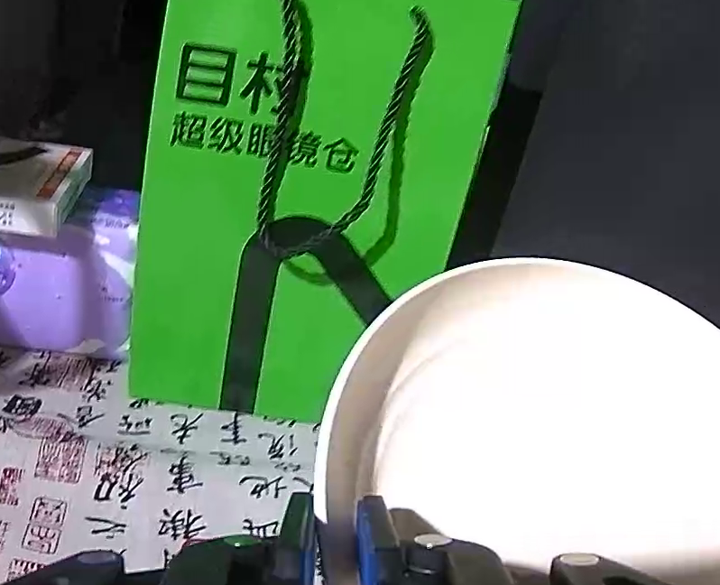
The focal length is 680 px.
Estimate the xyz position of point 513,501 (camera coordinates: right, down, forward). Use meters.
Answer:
(0.048, 0.063, 0.197)

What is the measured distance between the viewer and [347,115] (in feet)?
1.10

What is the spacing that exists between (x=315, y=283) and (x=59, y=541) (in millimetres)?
195

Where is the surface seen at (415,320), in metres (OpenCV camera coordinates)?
(0.017, 0.008, 0.205)

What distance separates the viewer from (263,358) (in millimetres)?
396

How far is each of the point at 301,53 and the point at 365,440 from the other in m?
0.21

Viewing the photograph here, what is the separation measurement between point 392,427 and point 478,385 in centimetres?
3.6

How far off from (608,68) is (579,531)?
0.824 ft

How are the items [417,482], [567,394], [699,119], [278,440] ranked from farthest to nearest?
[278,440] → [699,119] → [567,394] → [417,482]

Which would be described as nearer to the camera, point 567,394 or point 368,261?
point 567,394

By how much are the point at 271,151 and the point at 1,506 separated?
22.9cm

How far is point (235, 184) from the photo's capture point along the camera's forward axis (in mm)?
347

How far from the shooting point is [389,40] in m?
0.32

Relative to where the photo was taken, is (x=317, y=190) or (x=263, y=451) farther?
(x=263, y=451)

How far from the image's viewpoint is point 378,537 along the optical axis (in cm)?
11.4

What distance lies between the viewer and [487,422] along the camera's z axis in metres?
0.21

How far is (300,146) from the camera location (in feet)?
1.12

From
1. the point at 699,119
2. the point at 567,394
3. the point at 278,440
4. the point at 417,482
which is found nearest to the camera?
the point at 417,482

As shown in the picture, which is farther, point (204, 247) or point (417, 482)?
point (204, 247)

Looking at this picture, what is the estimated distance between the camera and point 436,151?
0.35 m

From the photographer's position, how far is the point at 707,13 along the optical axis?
1.052 ft

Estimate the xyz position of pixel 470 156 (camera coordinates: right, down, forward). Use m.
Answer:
(0.059, -0.072, 0.351)

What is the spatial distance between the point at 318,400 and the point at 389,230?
11.8 cm
